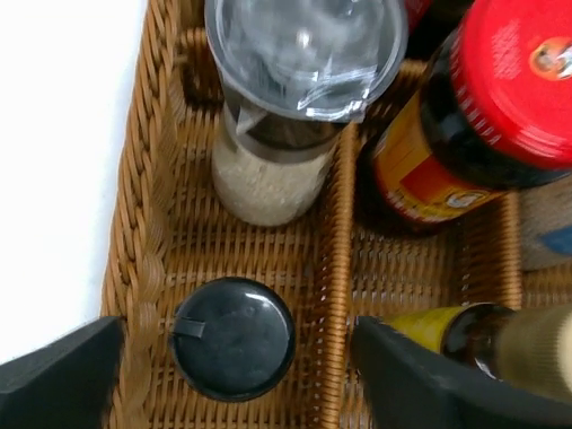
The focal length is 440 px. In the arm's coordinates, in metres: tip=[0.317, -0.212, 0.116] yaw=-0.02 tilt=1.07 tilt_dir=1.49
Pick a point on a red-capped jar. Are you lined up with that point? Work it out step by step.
Red-capped jar: at (516, 106)
Spot straight below the gripper: (237, 326)
Offset right in the picture ≈ 0.082 m
Offset up in the picture ≈ 0.063 m
Picture right, in the arm's axes = (cos(yaw), sin(yaw)) = (cos(-0.02), sin(-0.02)) = (1.000, -0.020)
Picture up, in the arm's axes = (-sin(yaw), cos(yaw)) = (0.020, 1.000)
Move = offset right × picture right + offset up × picture up = 0.082 × (1.000, -0.020) + 0.063 × (0.020, 1.000) = (0.083, 0.061) m
Goal = tip + move = (0.317, -0.212) + (0.083, 0.061) = (0.400, -0.151) m
Length of the move = √(0.083² + 0.061²) = 0.103 m
Lined up (within 0.02 m)? 0.103 ≥ 0.02, so no
